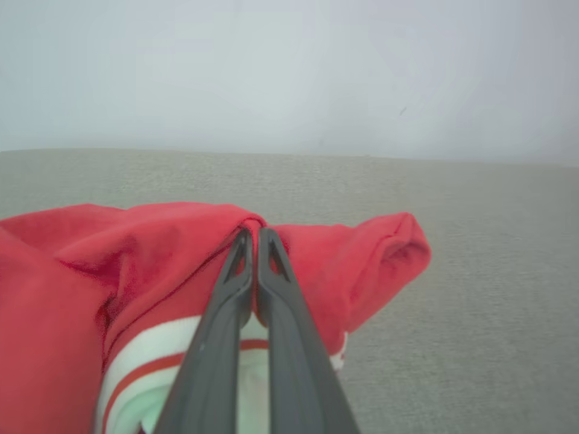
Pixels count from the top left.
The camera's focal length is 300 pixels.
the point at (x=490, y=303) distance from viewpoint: 24.0 cm
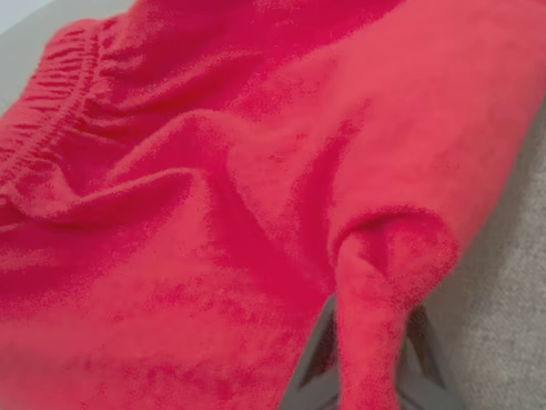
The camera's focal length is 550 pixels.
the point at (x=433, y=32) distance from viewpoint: 13.2 cm
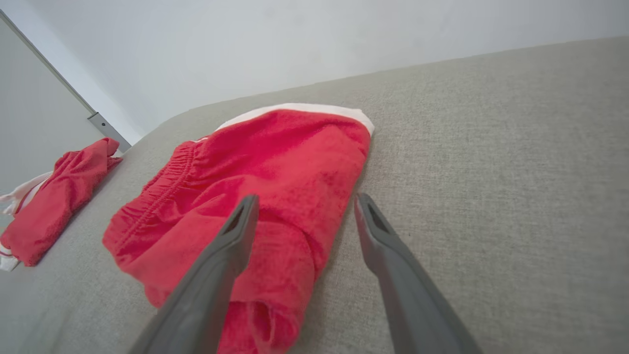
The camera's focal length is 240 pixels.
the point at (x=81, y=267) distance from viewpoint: 22.8 cm
